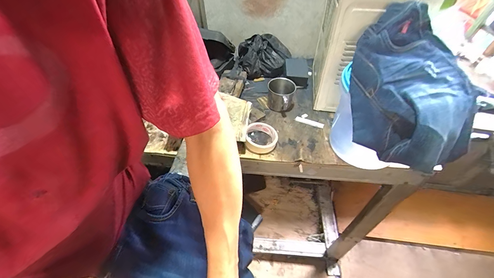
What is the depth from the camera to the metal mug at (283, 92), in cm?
69.8
